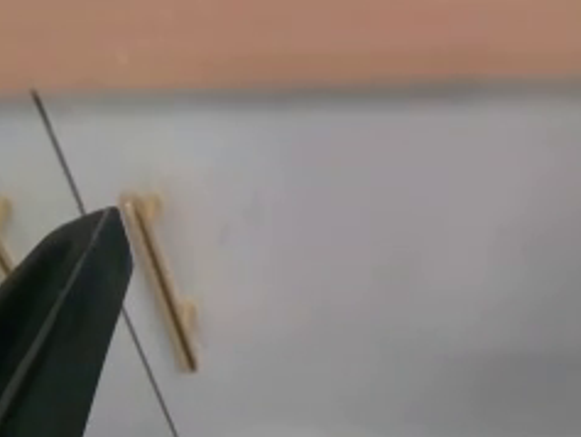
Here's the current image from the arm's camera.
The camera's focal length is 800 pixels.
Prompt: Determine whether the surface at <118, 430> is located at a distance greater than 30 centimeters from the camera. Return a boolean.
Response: true

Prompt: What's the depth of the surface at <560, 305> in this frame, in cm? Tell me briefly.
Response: Somewhere near 48.5 centimeters.

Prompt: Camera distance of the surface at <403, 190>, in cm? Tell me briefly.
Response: 41.1 centimeters or so.

